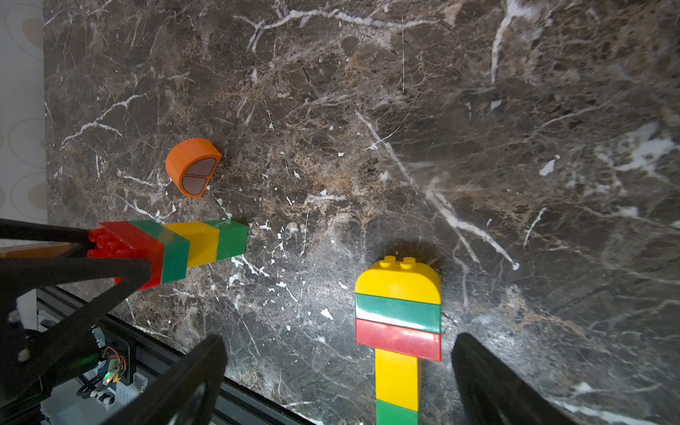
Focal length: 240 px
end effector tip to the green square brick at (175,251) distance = 0.163 metres
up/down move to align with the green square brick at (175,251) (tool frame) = down: 0.024 metres
